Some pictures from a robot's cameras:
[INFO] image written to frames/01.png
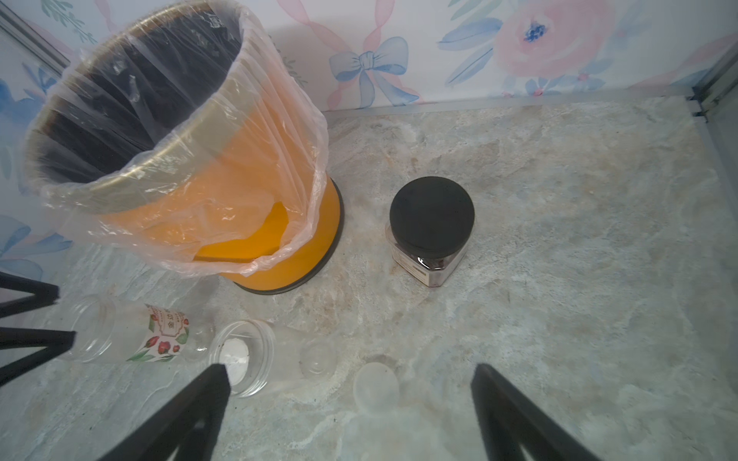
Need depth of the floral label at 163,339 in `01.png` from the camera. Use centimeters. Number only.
33.4

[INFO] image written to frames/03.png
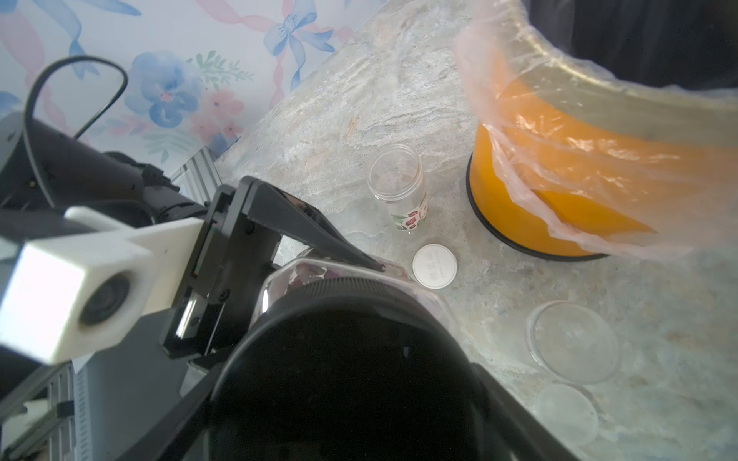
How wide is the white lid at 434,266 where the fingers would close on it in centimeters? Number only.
6.7

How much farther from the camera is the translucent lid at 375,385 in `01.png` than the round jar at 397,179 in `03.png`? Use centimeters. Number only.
4.5

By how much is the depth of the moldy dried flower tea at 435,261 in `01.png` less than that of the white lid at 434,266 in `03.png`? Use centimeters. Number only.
12.4

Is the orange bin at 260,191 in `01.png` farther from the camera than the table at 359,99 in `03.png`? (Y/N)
N.

